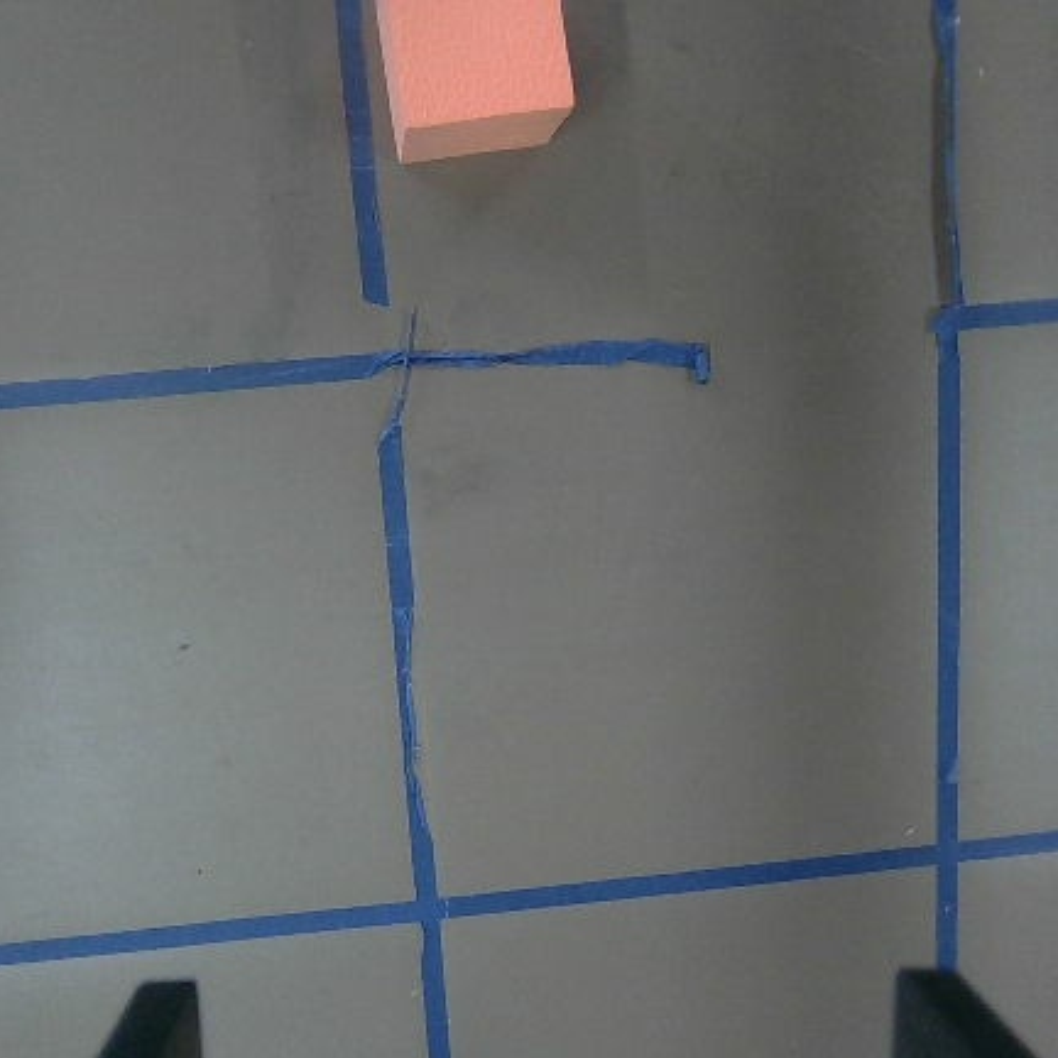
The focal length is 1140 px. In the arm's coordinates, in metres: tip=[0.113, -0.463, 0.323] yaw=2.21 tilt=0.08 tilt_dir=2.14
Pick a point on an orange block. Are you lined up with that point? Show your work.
Orange block: at (476, 67)
Where the gripper would land: (432, 644)
Error right in the image ~ 0.017 m
Error up in the image ~ 0.211 m
Image right, in the arm's axes = (cos(yaw), sin(yaw)) = (cos(2.21), sin(2.21)) = (-0.597, 0.803)
Image up, in the arm's axes = (-sin(yaw), cos(yaw)) = (-0.803, -0.597)
Move = error right * image right + error up * image up = 0.017 * (-0.597, 0.803) + 0.211 * (-0.803, -0.597) = (-0.180, -0.112) m
Target = tip + move = (0.113, -0.463) + (-0.180, -0.112) = (-0.067, -0.575) m
Distance to move = sqrt((-0.180)**2 + (-0.112)**2) = 0.212 m
Lined up (within 0.02 m)? 0.212 >= 0.02, so no
